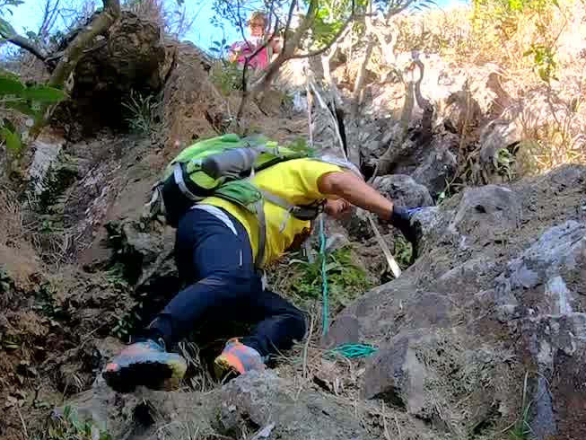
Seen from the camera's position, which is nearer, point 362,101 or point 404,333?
point 404,333

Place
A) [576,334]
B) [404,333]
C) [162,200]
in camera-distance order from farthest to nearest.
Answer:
[162,200], [404,333], [576,334]

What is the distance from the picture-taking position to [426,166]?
24.9 ft

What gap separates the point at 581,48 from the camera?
30.4 feet

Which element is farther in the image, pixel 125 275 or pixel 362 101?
pixel 362 101

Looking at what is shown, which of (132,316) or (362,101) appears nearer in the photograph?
(132,316)

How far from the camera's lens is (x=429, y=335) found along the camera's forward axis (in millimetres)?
4421

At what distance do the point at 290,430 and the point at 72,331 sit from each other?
2.55 m

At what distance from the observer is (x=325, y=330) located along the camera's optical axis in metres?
5.16

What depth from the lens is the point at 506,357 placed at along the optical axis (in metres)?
4.03

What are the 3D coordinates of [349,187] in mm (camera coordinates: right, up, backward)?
(277, 157, -5301)

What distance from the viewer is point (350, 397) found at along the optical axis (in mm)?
4246

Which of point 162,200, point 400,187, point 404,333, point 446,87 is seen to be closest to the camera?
point 404,333

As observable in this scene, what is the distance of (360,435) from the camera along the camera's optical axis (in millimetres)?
3844

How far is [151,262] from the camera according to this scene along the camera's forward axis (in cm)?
613

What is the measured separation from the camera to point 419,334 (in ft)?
14.6

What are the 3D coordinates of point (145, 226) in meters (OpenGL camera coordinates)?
(-0.83, -0.04, -6.34)

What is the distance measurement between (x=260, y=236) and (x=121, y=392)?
113 centimetres

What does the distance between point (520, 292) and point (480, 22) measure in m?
5.67

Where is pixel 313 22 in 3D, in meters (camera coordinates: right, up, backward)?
(0.14, 1.30, -7.30)

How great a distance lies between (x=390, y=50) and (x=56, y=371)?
4432mm

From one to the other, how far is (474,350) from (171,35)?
4.77 m

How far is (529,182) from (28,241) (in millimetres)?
3007
